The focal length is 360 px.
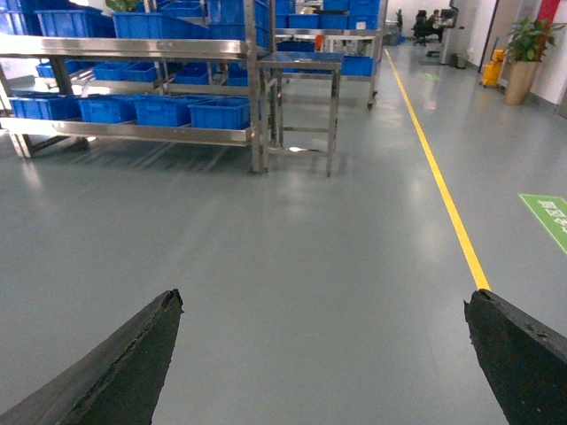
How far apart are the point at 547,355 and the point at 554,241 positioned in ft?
7.46

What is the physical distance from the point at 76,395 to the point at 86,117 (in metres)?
2.98

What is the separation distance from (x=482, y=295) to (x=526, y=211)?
8.235 feet

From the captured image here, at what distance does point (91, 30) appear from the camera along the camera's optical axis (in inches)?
88.62

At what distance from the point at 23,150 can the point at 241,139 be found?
1.86 meters

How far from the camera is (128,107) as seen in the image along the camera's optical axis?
8.544 feet

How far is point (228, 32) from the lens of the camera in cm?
249.0

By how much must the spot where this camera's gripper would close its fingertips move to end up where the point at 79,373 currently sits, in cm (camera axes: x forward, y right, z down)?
(-3.3, -5.0, 0.7)

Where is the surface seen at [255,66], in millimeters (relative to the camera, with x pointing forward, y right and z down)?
(2244, -217, -968)

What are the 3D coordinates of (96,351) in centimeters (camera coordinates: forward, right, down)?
(7.3, -4.0, 2.7)

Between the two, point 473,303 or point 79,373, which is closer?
point 79,373

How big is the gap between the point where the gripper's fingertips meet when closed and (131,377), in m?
0.05

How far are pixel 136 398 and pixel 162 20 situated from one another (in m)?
2.53

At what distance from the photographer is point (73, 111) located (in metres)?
2.64

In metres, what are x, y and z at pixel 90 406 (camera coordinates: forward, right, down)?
(0.062, -0.035, 0.033)

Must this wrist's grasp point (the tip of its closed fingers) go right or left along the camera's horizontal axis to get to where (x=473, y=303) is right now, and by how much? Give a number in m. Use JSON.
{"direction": "right", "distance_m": 0.041}

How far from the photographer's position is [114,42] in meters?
2.21

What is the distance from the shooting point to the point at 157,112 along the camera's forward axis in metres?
2.44

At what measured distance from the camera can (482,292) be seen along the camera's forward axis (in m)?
0.10

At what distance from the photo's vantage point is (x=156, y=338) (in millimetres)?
83

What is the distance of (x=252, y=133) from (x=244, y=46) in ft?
1.82

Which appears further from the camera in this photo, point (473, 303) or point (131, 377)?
point (473, 303)

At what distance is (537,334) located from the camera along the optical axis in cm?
8.1
